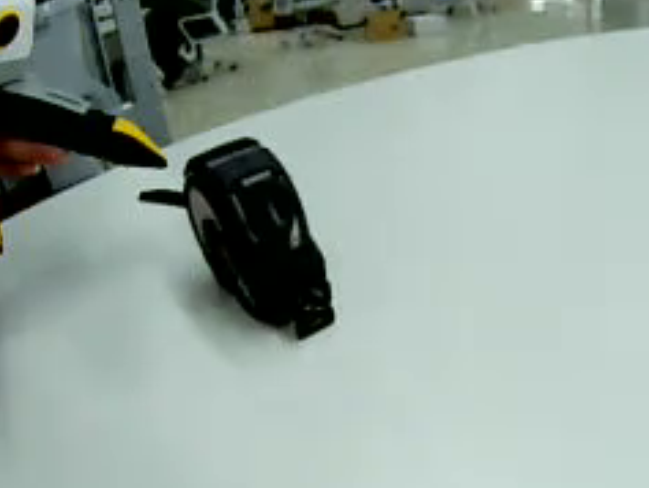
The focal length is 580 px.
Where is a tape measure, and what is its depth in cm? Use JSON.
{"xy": [256, 234], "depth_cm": 28.8}
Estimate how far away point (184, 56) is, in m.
4.079
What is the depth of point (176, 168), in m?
0.558
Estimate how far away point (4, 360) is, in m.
0.319
